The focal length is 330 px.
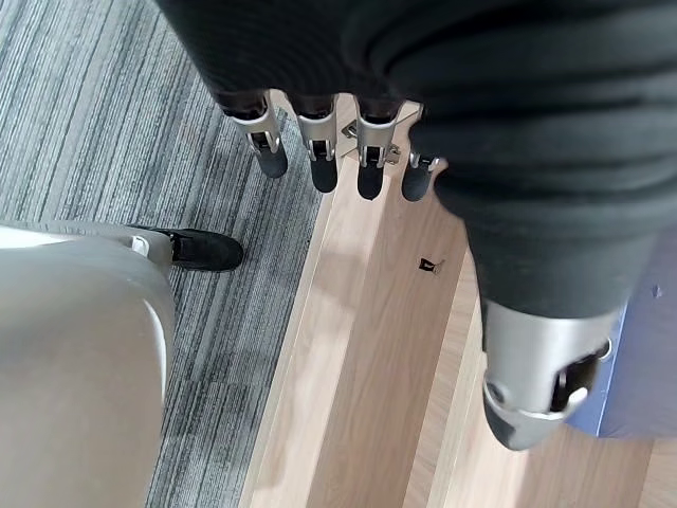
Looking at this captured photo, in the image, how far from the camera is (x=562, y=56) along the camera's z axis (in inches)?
1.62

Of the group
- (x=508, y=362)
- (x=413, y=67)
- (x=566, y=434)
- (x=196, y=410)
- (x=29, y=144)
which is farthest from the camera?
(x=196, y=410)

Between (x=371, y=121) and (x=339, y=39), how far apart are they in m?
0.088

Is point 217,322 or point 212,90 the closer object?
point 212,90

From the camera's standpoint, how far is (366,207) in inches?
24.21

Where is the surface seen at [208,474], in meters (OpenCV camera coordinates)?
(-0.246, 0.366, 0.600)

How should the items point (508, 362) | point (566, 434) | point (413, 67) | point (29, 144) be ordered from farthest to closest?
point (29, 144) > point (566, 434) > point (508, 362) > point (413, 67)

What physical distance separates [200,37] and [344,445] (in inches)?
26.69

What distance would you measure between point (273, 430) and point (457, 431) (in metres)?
0.416

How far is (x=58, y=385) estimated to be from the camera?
4.47 inches

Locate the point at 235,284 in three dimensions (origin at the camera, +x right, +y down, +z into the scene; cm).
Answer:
(-19.8, 2.2, 59.5)

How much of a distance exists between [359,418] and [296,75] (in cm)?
65.4

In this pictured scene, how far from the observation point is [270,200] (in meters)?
0.607

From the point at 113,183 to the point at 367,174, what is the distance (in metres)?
0.500

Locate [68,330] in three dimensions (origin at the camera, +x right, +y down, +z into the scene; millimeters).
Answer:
(-102, 22, 123)

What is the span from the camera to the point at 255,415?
62.8 centimetres

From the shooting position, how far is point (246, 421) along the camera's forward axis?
622 mm

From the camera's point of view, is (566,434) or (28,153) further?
(28,153)

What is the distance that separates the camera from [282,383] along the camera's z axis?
57.8cm

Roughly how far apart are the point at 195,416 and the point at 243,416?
0.275ft

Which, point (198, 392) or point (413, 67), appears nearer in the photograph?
point (413, 67)

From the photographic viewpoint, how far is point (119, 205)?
1.689 feet

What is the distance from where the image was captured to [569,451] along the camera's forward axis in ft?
0.939
